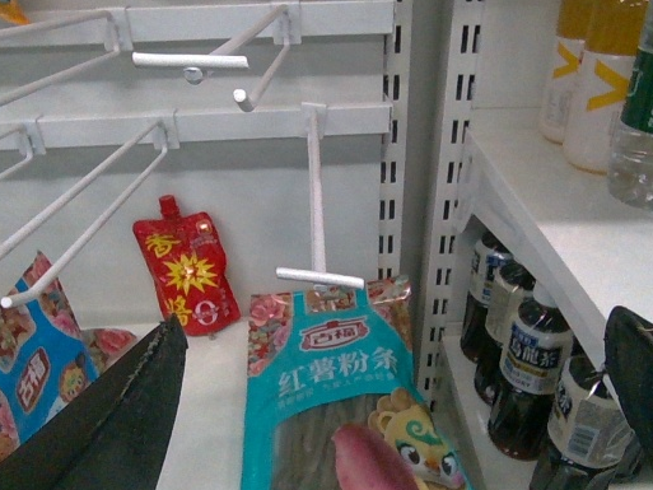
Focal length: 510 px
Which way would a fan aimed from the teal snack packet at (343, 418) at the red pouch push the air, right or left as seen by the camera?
Left

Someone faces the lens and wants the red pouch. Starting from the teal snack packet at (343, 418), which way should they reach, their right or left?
Right

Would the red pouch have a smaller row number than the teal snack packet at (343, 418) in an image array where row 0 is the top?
Yes

